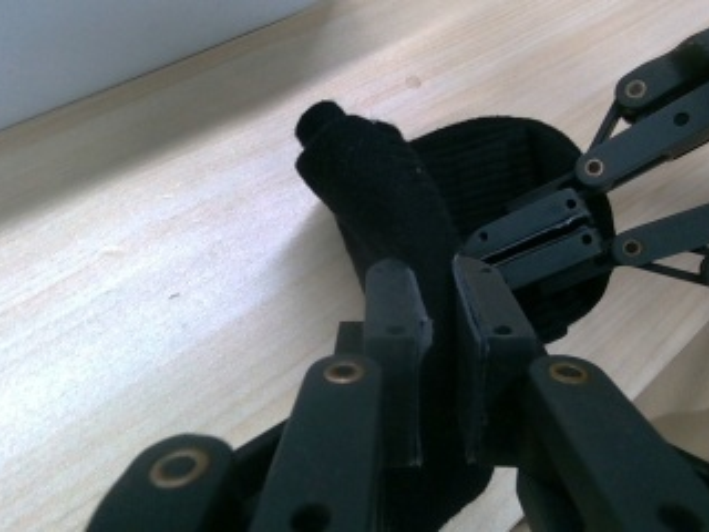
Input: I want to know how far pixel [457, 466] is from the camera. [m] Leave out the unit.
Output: 0.089
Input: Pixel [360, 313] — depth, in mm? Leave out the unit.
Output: 161
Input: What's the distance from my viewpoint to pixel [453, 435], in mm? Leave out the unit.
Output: 89
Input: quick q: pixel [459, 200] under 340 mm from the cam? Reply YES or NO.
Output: YES
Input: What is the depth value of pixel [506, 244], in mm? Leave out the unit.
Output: 129
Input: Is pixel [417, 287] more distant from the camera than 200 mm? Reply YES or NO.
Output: NO
